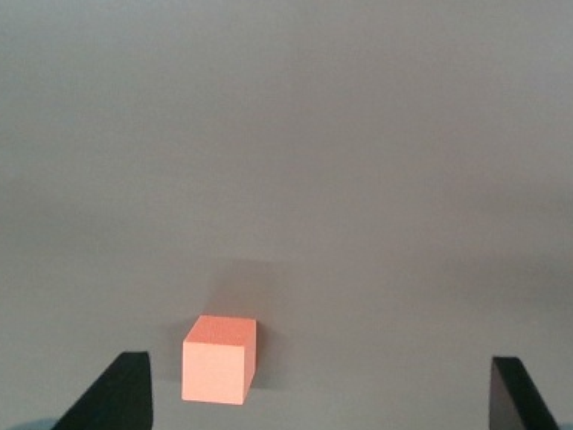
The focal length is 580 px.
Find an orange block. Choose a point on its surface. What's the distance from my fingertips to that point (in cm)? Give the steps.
Where the fingertips would meet: at (326, 366), depth ≈ 16.4 cm
Orange block: at (219, 347), depth ≈ 55.3 cm
Forward = object depth - fingertip depth = 55.3 - 16.4 = 38.9 cm
Right of the fingertips ≈ -12.8 cm
Down from the fingertips ≈ 12.4 cm
Total distance = sqrt(forward^2 + right^2 + down^2) = sqrt(38.9^2 + (-12.8)^2 + 12.4^2) = 42.8 cm
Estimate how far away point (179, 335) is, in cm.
61.1
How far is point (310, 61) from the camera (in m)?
0.554
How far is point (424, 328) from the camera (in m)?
0.606
